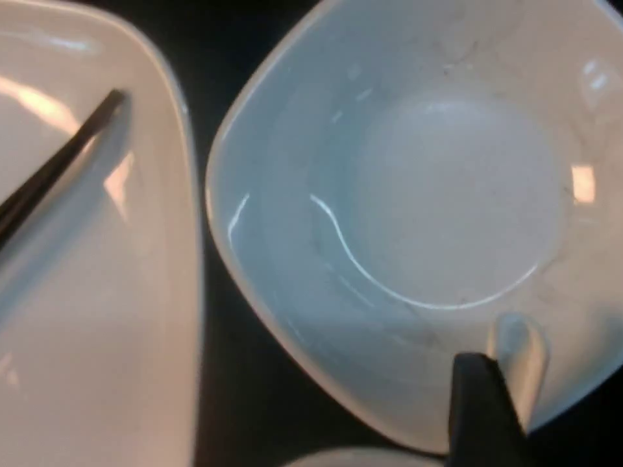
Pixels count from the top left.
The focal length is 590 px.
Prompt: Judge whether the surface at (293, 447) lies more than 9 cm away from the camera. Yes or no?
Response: yes

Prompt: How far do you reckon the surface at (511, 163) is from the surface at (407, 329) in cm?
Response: 6

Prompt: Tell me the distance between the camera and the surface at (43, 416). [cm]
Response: 20

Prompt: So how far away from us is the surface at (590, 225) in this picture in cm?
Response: 17

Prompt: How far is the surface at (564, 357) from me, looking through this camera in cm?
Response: 16

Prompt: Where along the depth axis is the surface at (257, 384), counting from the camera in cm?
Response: 19

